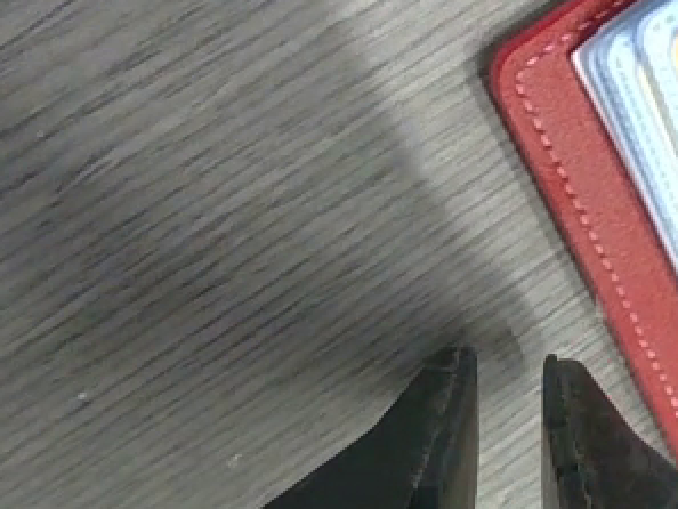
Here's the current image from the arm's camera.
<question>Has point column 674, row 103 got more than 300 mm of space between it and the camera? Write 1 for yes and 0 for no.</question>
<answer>0</answer>
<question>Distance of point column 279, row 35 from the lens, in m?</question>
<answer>Maybe 0.124 m.</answer>
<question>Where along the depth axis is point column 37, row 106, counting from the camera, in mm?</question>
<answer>About 119 mm.</answer>
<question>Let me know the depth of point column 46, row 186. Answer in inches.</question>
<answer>Around 4.9 in.</answer>
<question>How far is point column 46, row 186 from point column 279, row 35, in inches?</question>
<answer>Somewhere around 1.3 in.</answer>
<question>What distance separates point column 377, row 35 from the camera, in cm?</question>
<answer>Estimated at 12.7 cm.</answer>
